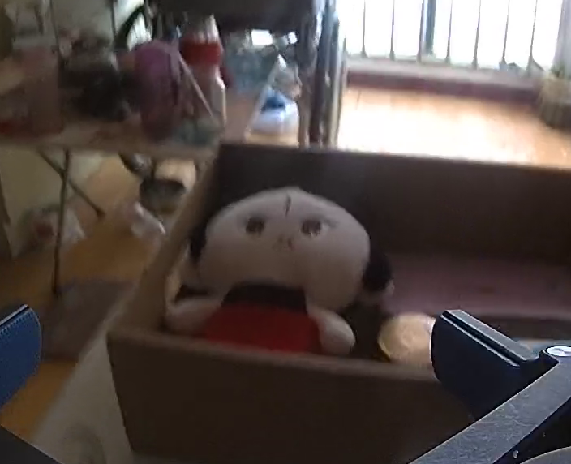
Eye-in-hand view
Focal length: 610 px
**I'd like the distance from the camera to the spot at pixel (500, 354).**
Roughly 11.1 cm from the viewpoint.

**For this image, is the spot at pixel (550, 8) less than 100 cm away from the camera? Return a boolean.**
false

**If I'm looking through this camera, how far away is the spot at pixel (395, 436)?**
I'd say 34.2 cm.

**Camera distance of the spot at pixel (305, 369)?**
Its depth is about 32.5 cm.

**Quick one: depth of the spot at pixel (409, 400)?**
It's 32.7 cm away.

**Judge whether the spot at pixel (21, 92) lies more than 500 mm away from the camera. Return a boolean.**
true

